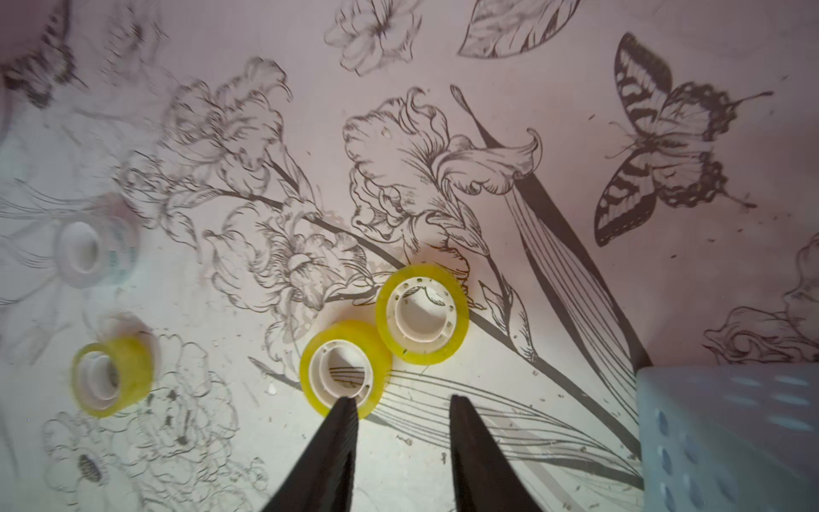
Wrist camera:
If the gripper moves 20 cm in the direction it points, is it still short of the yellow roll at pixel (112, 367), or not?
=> No.
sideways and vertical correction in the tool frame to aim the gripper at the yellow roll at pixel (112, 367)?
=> Left 20.6 cm, down 7.0 cm.
